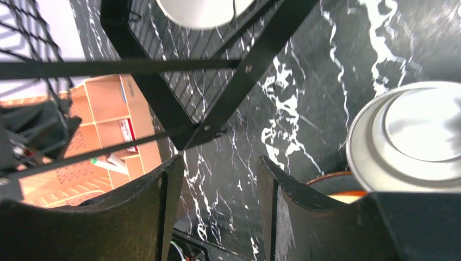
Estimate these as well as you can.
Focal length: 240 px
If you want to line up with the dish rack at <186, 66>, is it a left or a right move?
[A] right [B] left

B

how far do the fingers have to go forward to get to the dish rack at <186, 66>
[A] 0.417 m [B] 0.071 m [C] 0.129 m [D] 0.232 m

B

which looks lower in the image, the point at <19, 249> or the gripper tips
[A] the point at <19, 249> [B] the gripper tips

A

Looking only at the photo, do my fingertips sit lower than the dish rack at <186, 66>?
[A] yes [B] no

A

